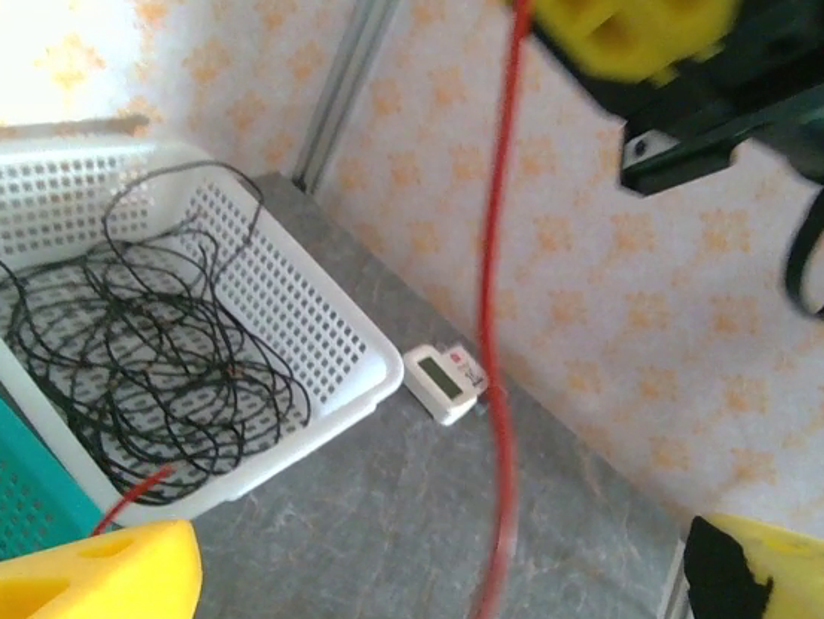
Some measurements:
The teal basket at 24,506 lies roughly 0.337m from the fingertips.
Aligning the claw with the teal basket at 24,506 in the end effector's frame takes 0.235m to the left and 0.161m down.
